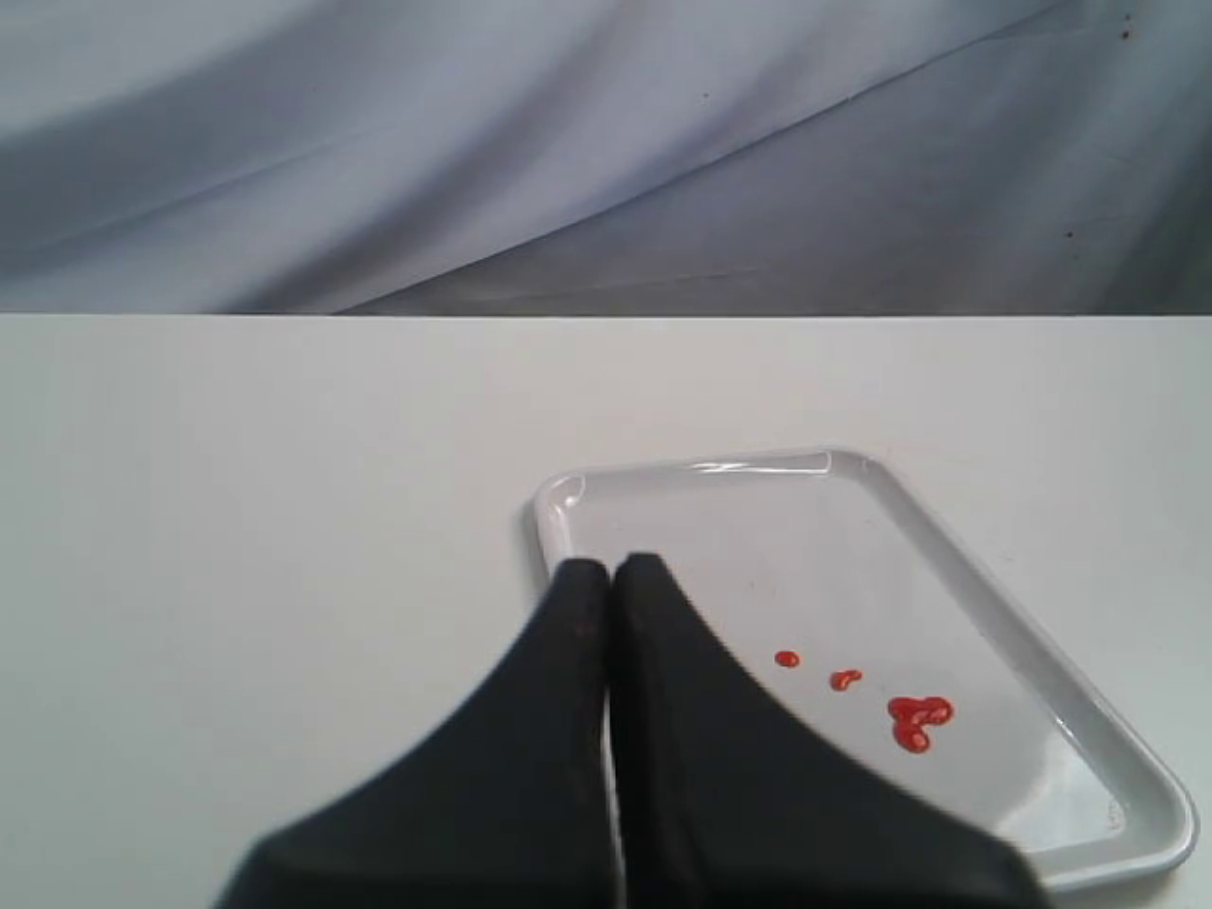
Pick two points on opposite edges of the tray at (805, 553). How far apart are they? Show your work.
Physical span: about 26.8 cm
Edges: (638, 465), (1195, 824)
Span in pixels = sqrt((1195 - 638)^2 + (824 - 465)^2) = 663 px
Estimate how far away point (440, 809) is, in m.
0.062
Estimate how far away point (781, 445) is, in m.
0.525
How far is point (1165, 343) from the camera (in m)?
0.659
